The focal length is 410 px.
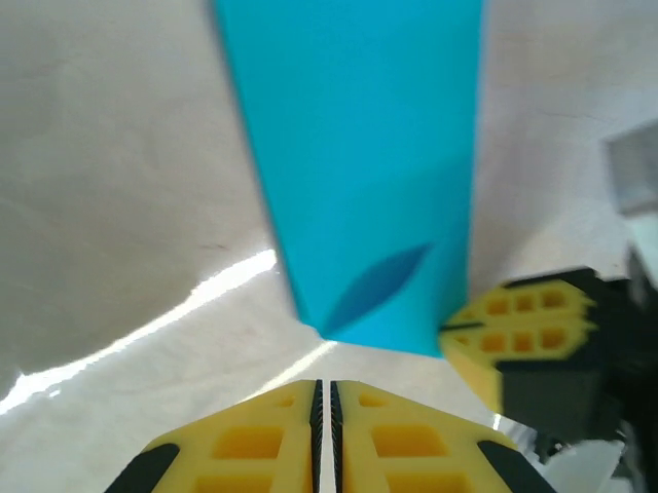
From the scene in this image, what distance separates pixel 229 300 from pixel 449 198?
10.1 cm

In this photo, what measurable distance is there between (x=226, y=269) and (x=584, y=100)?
0.733ft

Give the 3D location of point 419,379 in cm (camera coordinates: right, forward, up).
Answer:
(4.8, 20.0, -6.6)

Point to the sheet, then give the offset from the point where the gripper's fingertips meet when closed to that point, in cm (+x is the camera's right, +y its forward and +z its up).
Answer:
(360, 154), offset (1.1, 3.7, 6.5)

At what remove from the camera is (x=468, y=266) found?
195 millimetres

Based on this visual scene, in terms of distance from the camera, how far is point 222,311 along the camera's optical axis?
0.115 metres

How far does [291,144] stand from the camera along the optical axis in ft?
0.369

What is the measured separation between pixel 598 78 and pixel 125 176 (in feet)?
0.838

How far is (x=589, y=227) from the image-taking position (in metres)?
0.291

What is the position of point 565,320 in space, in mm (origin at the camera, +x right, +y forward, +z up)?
(96, 158, -29)

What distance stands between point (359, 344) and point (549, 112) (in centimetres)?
15.3

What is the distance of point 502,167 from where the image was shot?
189mm

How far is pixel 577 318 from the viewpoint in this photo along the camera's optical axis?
0.513ft

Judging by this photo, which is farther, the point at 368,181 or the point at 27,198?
the point at 368,181

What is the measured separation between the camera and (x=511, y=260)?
8.86 inches

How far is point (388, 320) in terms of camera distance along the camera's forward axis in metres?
0.163

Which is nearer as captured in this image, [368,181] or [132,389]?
[132,389]

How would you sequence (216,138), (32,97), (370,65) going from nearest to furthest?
(32,97) → (216,138) → (370,65)
